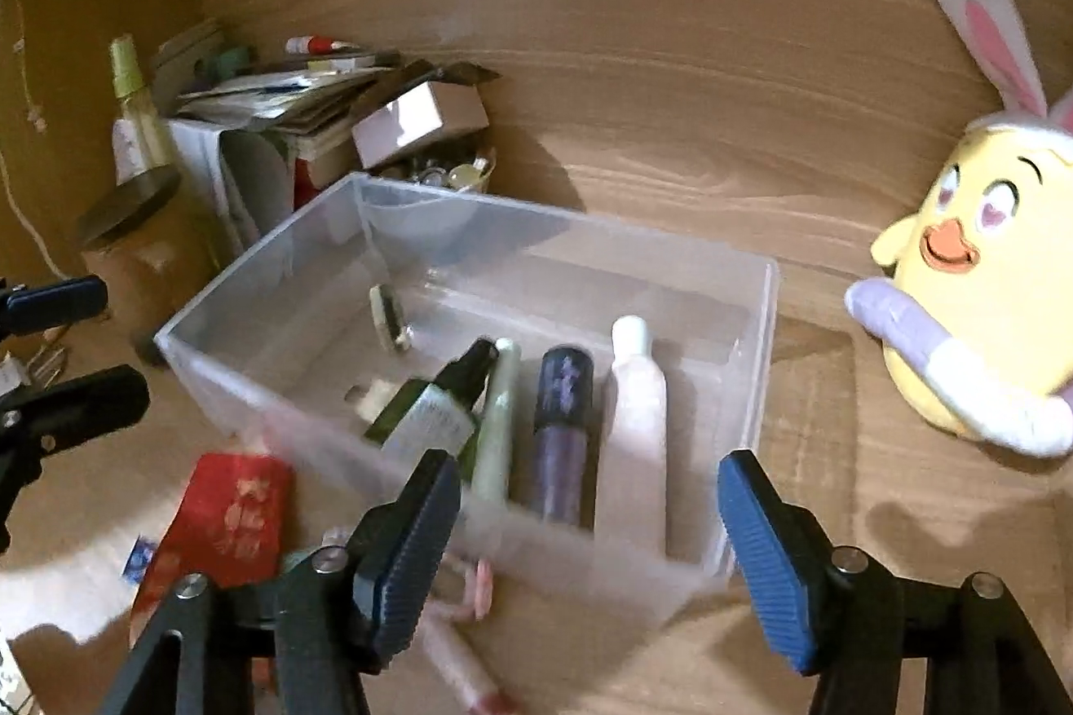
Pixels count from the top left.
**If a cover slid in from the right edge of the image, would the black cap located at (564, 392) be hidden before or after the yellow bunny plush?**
after

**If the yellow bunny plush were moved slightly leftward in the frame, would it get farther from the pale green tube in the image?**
no

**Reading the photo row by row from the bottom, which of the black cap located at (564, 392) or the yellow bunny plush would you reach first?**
the black cap

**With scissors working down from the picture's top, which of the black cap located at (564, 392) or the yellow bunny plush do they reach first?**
the yellow bunny plush

